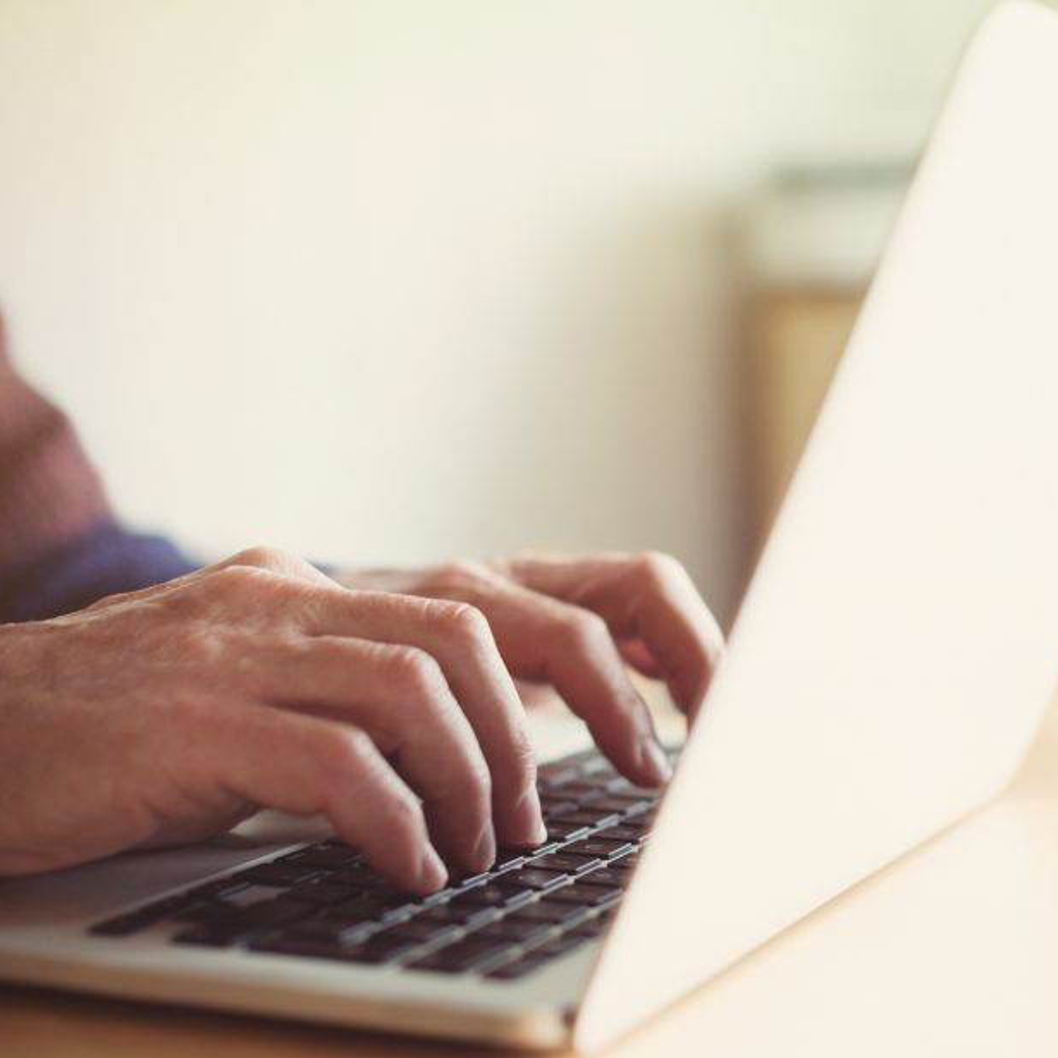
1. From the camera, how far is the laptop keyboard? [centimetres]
57.5 cm.
